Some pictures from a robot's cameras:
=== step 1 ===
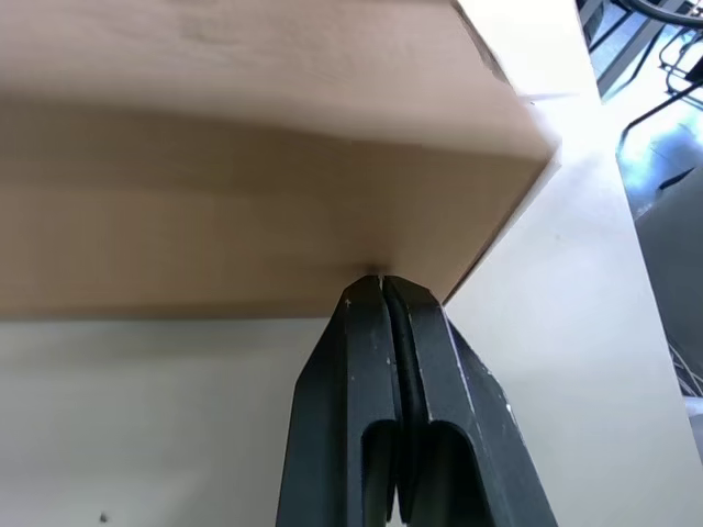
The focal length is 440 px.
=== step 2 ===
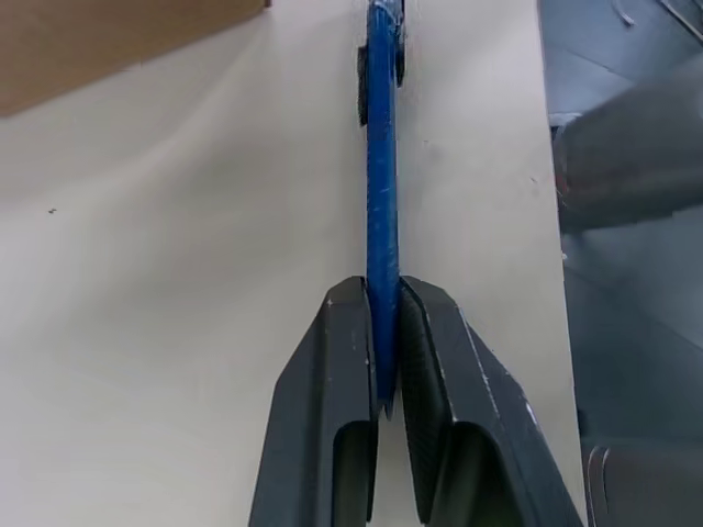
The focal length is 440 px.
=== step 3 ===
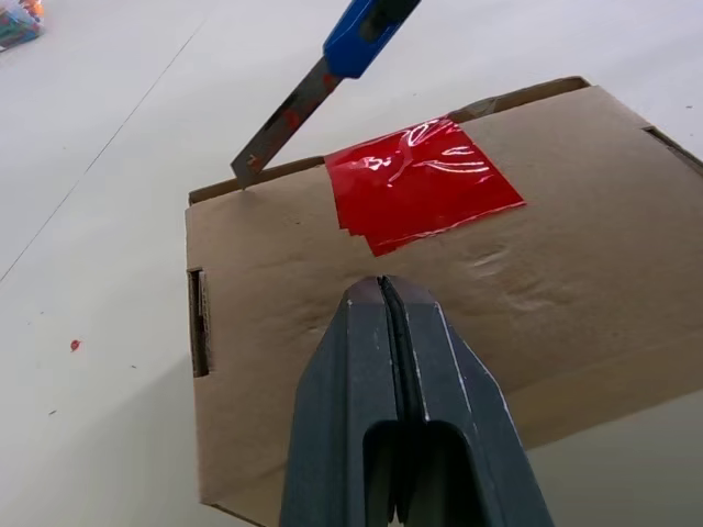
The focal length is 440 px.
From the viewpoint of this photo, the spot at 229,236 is 133 millimeters away.
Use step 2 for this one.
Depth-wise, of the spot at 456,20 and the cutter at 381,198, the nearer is the cutter at 381,198.
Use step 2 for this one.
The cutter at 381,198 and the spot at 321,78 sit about 59 millimeters from each other.
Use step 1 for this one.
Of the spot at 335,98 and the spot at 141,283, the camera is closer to the spot at 335,98.
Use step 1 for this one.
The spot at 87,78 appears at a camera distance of 62 millimeters.
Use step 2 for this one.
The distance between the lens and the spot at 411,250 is 110 millimeters.
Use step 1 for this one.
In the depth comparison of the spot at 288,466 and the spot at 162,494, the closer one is the spot at 288,466.
